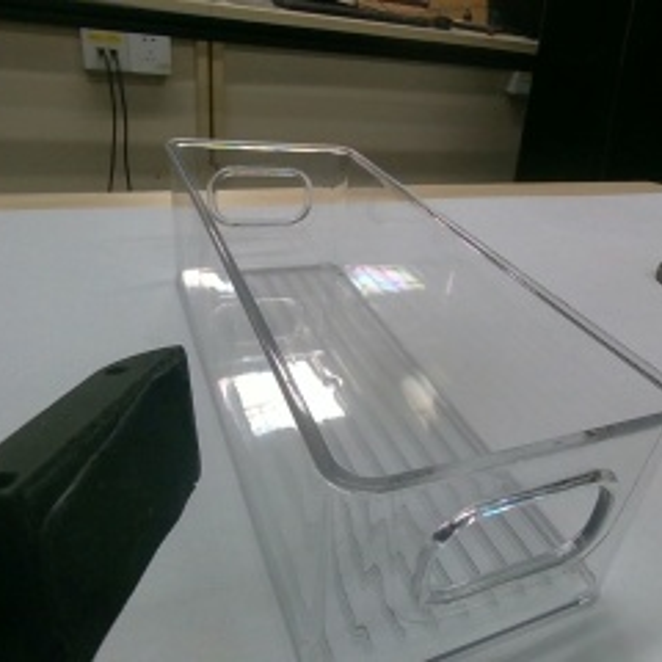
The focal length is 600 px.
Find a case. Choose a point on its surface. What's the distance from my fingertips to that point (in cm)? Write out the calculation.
Where the fingertips would meet: at (465, 370), depth ~ 11.4 cm
Case: at (445, 420), depth ~ 25.2 cm
Forward = object depth - fingertip depth = 25.2 - 11.4 = 13.8 cm
Right of the fingertips ~ 0.3 cm
Down from the fingertips ~ 3.0 cm
Straight-line distance = sqrt(forward**2 + right**2 + down**2) = sqrt(13.8**2 + 0.3**2 + 3.0**2) = 14.1 cm
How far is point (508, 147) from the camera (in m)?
2.064
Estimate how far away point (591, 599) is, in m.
0.186
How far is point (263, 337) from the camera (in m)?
0.144
